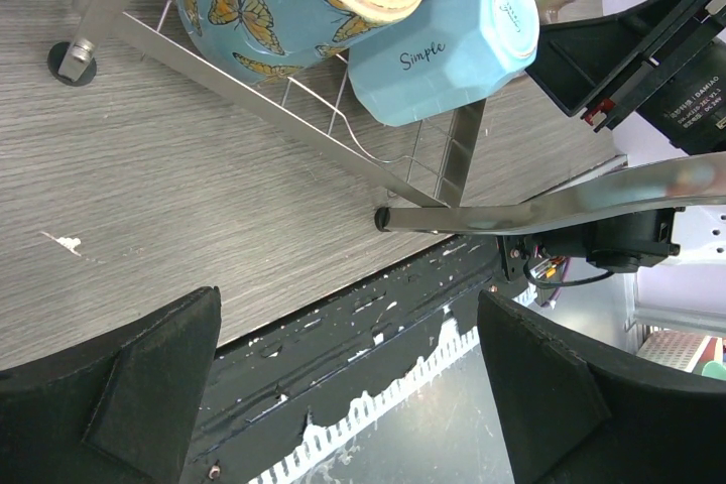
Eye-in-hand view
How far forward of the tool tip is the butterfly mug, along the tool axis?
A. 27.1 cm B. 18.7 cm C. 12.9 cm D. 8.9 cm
C. 12.9 cm
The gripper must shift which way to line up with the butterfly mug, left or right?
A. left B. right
A. left
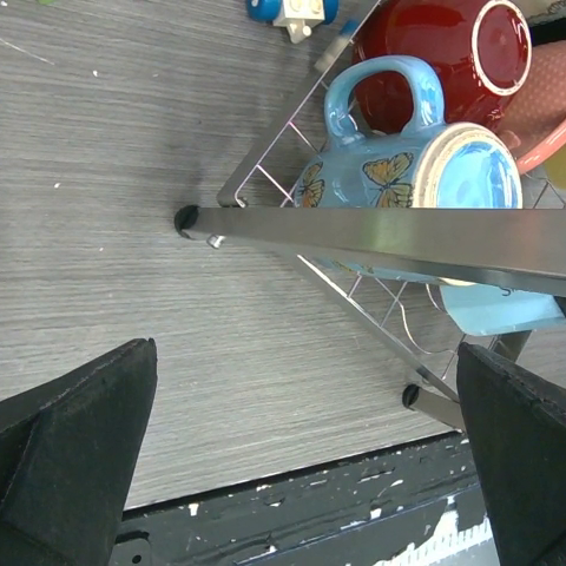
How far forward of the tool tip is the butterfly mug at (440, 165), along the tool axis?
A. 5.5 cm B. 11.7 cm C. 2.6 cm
B. 11.7 cm
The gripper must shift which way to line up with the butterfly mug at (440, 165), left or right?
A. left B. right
B. right
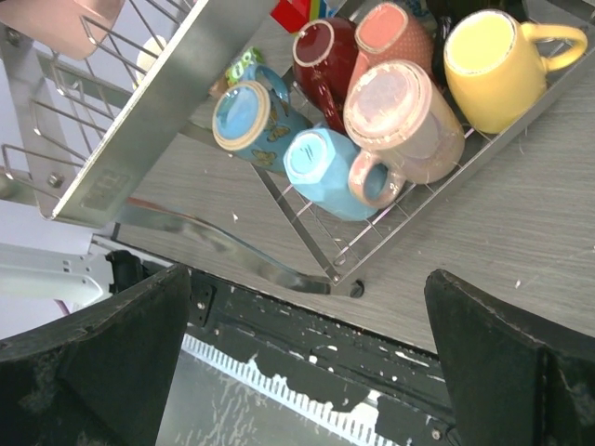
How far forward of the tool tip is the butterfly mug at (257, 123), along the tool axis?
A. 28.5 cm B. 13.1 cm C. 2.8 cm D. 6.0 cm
A. 28.5 cm
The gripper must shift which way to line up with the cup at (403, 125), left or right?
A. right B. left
A. right
